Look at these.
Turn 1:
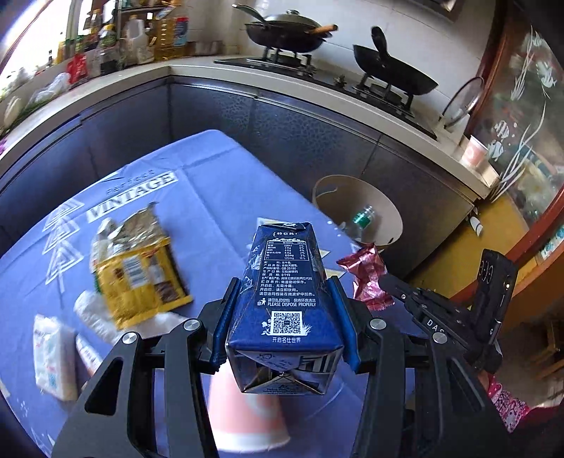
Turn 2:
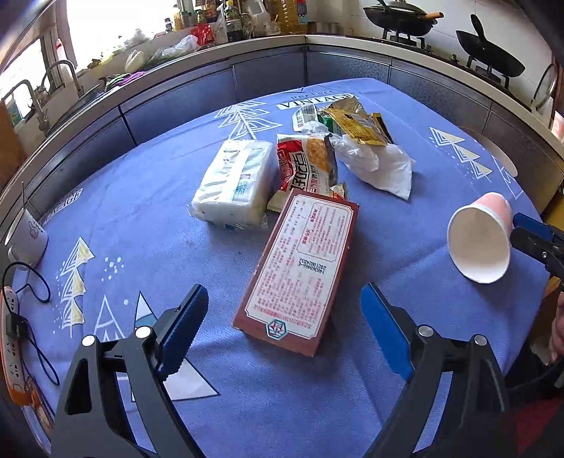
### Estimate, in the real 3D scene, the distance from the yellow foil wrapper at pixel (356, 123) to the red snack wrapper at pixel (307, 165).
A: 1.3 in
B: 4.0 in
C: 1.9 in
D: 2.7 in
B

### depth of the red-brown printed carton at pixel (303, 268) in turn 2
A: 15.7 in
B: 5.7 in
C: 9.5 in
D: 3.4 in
B

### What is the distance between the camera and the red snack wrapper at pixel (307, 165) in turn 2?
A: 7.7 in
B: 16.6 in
A

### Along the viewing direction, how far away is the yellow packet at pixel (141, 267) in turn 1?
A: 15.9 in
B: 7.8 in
B

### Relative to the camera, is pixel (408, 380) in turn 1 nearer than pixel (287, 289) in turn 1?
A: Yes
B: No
B

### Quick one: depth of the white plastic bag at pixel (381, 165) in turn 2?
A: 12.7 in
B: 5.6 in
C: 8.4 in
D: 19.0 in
C

